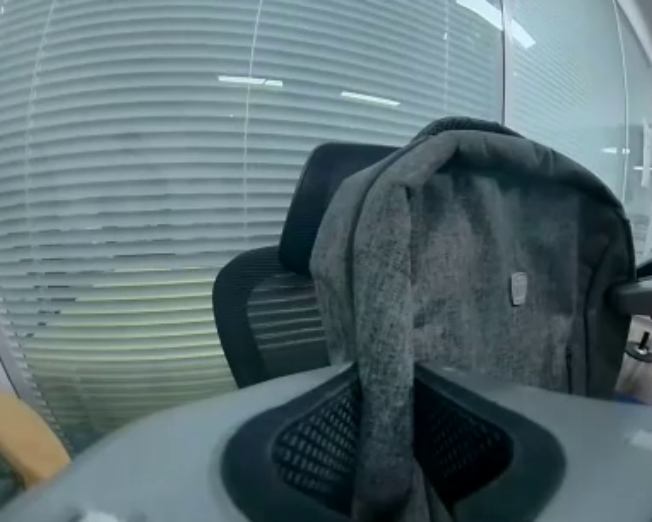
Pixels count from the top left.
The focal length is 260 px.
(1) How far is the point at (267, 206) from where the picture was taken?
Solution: 40.3 cm
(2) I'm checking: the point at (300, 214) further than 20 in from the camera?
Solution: no
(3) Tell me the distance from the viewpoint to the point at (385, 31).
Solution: 35.3 cm
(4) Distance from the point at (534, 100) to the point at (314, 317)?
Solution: 74.3 cm
